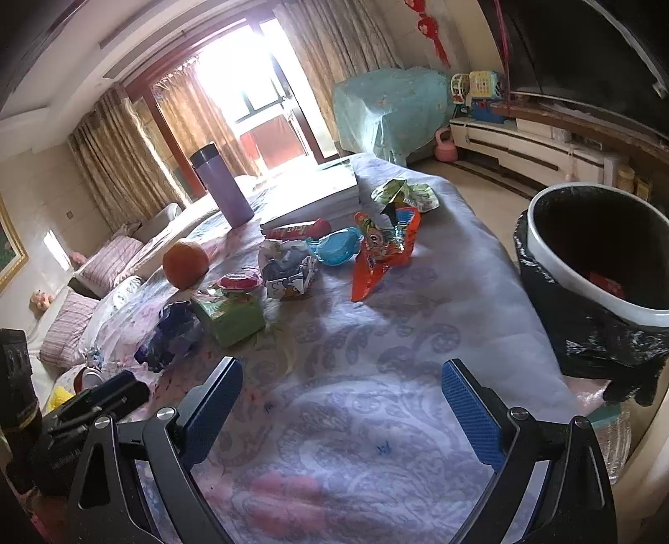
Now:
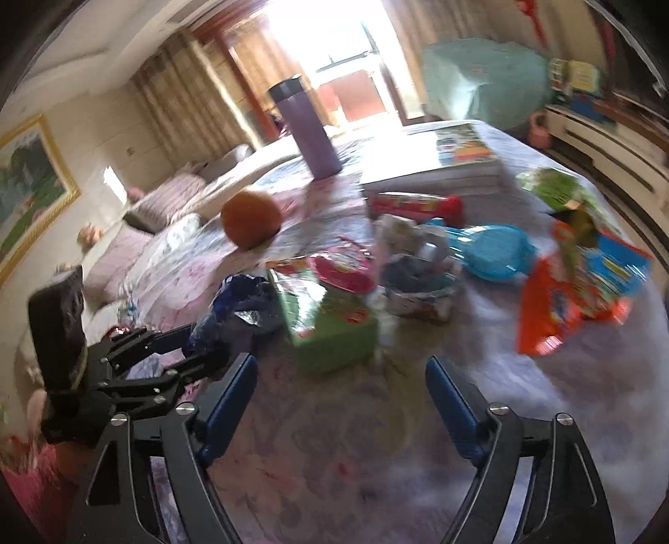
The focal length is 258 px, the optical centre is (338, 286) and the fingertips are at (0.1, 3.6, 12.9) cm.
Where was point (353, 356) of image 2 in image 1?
[253, 330]
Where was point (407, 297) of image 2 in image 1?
[273, 282]
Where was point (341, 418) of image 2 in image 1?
[248, 365]
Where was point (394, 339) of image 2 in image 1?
[277, 314]
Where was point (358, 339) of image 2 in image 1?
[250, 314]
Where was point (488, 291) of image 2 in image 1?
[336, 272]
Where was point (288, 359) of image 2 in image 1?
[215, 343]
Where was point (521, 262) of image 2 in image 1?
[353, 248]
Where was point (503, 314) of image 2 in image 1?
[344, 282]
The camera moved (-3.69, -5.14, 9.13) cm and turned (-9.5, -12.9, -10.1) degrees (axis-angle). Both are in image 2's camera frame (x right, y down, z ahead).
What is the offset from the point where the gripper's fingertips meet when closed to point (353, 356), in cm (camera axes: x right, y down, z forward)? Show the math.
In image 1: (253, 330)
Lens distortion: small
With the camera's turn undone = (253, 330) rotated by (9.5, 12.9, 10.1) degrees = (312, 276)
Parallax in y = 276 - 356 = -80 px
Pixels from centre = 276 - 286 = -10 px
Depth = (focal length × move down - pixels from centre × move ahead) / parallax = (258 × (-5.14) - (-10) × 9.13) / (-80) = (-1326.12 - (-91.3)) / (-80) = -1234.82 / (-80) = 15.4 cm
Right of the camera = (x - centre x) × depth / focal length = (353 - 338) × 15.4 / 258 = 0.9 cm
Down from the camera = (y - centre y) × depth / focal length = (356 - 286) × 15.4 / 258 = 4.2 cm
Offset = (right, down, depth) - fingertips = (0.9, 4.2, 15.4) - (0.1, 3.6, 12.9) = (0.8, 0.6, 2.5) cm
Between the fingers? no
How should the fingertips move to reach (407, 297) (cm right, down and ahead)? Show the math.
In image 1: (273, 282)
Lens distortion: small
With the camera's turn undone = (273, 282) rotated by (9.5, 12.9, 10.1) degrees = (337, 233)
Parallax in x = 337 - 407 = -70 px
Pixels from centre = 337 - 338 = -1 px
Depth = (focal length × move right - pixels from centre × move ahead) / parallax = (258 × (-3.69) - (-1) × 9.13) / (-70) = (-952.02 - (-9.13)) / (-70) = -942.89 / (-70) = 13.5 cm
Right of the camera = (x - centre x) × depth / focal length = (407 - 338) × 13.5 / 258 = 3.6 cm
Down from the camera = (y - centre y) × depth / focal length = (297 - 286) × 13.5 / 258 = 0.6 cm
Offset = (right, down, depth) - fingertips = (3.6, 0.6, 13.5) - (0.1, 3.6, 12.9) = (3.5, -3.0, 0.6) cm
Between the fingers? no
